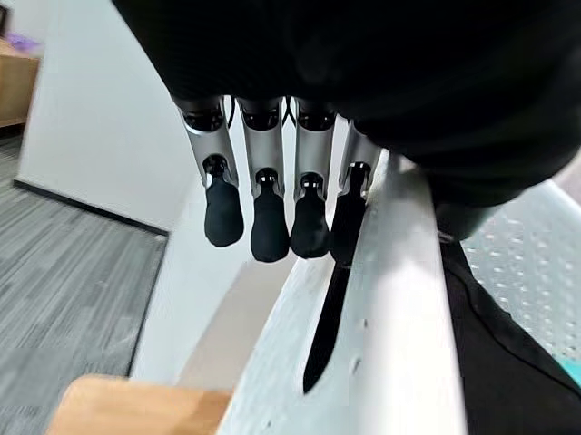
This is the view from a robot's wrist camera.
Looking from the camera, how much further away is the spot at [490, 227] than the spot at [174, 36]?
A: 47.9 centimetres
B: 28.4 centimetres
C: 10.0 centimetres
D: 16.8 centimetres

D

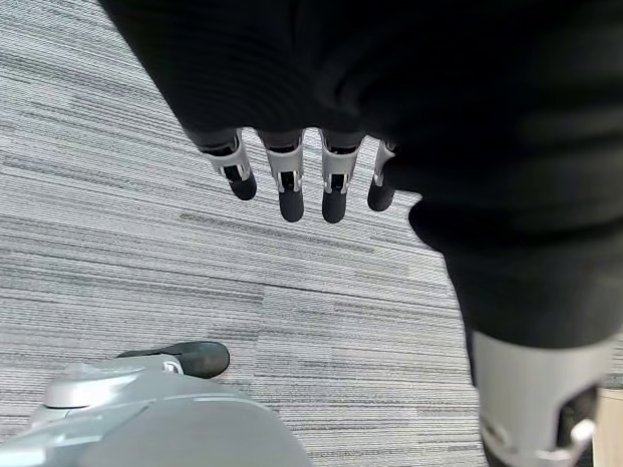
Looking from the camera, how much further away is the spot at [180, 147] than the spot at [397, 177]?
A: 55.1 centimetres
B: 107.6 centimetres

A

